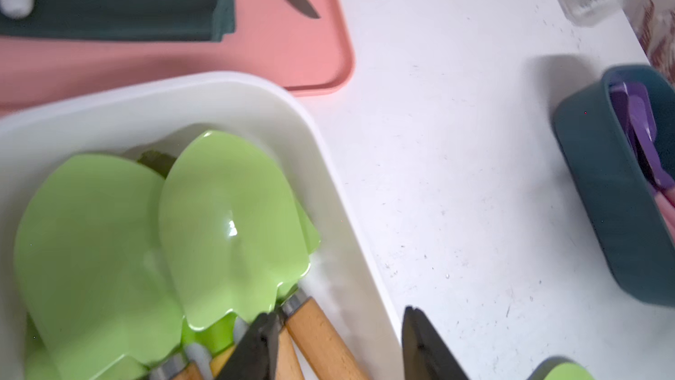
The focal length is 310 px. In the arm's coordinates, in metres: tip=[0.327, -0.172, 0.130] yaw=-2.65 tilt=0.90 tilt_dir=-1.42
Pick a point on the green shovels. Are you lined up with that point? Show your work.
Green shovels: pixel (231, 222)
Where the gripper would land if lowered vertically: (276, 300)
Error right in the image ≈ -0.030 m
Error up in the image ≈ 0.040 m
Image right, in the arm's axes = (cos(yaw), sin(yaw)) = (cos(-2.65), sin(-2.65)) = (-0.882, -0.472)
Image up, in the arm's axes = (-sin(yaw), cos(yaw)) = (0.472, -0.882)
Move = error right × image right + error up × image up = -0.030 × (-0.882, -0.472) + 0.040 × (0.472, -0.882) = (0.045, -0.021) m
Target = tip + move = (0.327, -0.172) + (0.045, -0.021) = (0.372, -0.193) m
Distance to move = √(0.045² + (-0.021)²) = 0.050 m
Lined up (within 0.02 m)? 0.050 ≥ 0.02, so no
